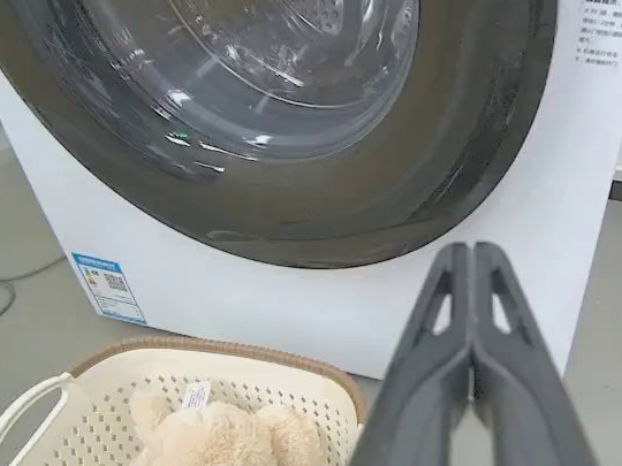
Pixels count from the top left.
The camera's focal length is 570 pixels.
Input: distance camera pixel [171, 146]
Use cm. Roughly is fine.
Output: 56 centimetres
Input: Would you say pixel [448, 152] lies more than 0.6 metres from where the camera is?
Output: No
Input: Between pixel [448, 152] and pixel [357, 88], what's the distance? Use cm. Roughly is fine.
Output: 13 centimetres
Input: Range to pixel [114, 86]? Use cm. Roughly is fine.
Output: 56 centimetres
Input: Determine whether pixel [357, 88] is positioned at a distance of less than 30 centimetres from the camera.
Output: No
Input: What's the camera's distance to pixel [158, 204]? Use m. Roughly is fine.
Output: 0.59 metres
